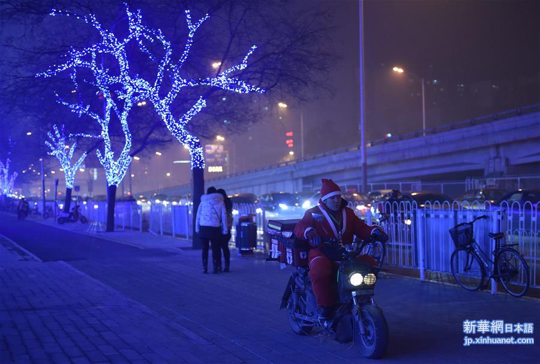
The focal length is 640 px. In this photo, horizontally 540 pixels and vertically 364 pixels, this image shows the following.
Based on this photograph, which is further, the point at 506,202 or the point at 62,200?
the point at 62,200

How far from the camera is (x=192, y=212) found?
879 inches

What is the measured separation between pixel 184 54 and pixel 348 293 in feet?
45.3

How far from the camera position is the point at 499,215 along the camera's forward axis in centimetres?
1032

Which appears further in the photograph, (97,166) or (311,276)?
(97,166)

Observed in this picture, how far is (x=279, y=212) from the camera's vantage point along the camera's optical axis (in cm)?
2214

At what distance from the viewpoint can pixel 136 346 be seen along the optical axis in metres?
7.06

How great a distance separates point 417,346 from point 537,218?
462 centimetres

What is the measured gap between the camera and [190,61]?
2078 cm

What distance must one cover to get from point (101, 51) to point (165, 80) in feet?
7.40

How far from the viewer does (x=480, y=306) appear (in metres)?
9.34

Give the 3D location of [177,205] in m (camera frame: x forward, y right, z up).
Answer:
(24.73, -3.55, -0.89)

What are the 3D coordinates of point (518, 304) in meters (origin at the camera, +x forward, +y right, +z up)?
(9.40, 3.63, -1.79)

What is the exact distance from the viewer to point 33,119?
1243 inches

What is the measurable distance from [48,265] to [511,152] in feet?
123

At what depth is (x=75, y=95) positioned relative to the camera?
25.3 meters

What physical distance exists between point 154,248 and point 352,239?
13.8 m

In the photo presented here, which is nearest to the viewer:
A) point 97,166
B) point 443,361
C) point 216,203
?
point 443,361

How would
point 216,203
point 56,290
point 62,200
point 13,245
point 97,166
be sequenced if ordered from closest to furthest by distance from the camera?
point 56,290, point 216,203, point 13,245, point 97,166, point 62,200

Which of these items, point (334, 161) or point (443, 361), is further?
point (334, 161)

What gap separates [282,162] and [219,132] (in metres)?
45.5

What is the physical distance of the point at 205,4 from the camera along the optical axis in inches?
739

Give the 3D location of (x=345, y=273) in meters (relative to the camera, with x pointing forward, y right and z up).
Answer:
(6.54, 0.77, -0.93)
